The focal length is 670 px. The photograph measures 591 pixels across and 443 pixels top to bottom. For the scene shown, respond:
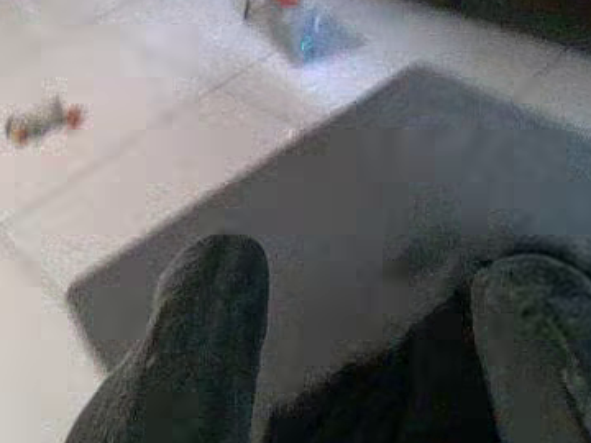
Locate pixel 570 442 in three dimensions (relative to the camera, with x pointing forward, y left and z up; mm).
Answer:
(66, -28, -22)

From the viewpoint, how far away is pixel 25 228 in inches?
48.46

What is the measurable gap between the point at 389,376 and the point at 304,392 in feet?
0.23

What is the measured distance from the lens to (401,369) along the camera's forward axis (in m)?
0.50

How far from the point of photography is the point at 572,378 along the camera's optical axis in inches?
2.65

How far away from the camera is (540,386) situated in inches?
2.94

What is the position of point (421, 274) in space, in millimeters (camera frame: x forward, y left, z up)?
(584, -111, -47)

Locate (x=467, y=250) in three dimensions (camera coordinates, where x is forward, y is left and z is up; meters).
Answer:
(0.596, -0.155, -0.026)

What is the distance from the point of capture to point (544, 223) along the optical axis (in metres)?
0.60

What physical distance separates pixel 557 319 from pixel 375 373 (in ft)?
1.46

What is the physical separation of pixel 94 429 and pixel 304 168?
25.24 inches

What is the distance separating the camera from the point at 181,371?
6.6 cm

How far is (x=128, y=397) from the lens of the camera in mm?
65

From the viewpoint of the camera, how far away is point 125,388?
0.221 ft

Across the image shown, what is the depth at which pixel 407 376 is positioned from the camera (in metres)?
0.48
